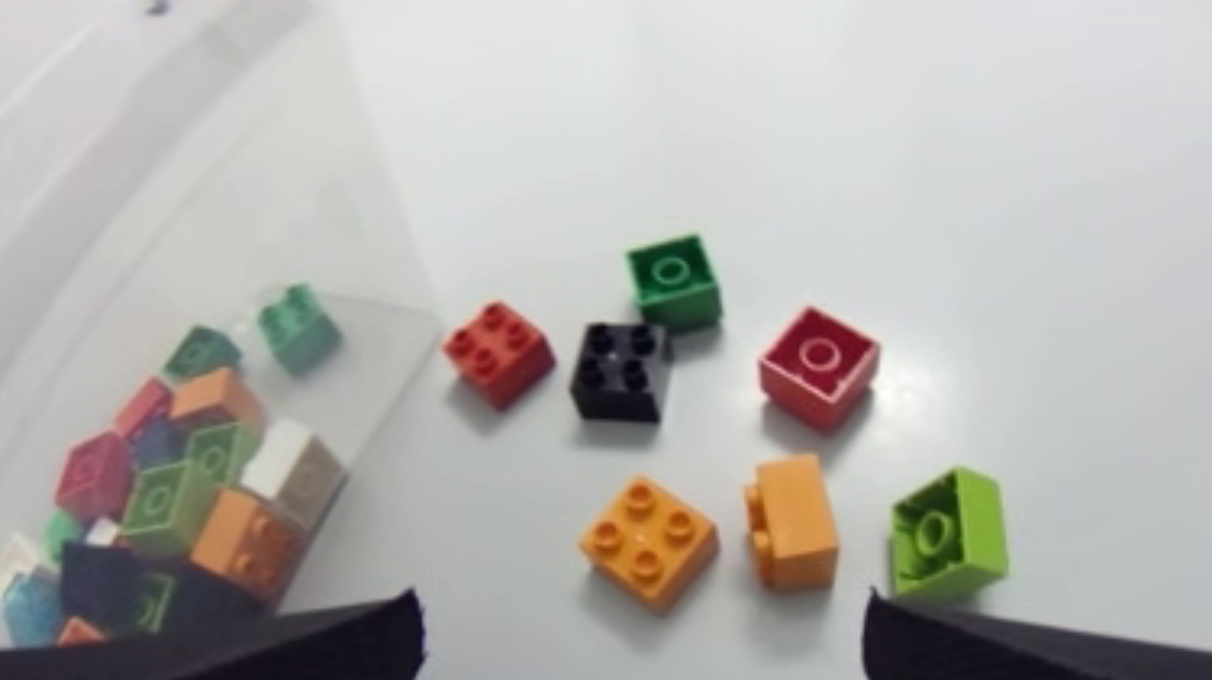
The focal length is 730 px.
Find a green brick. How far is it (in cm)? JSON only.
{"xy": [946, 517], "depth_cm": 20.3}
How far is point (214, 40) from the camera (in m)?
0.148
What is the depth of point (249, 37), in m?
0.156
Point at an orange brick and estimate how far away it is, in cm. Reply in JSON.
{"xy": [652, 543], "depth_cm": 22.5}
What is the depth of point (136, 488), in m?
0.179
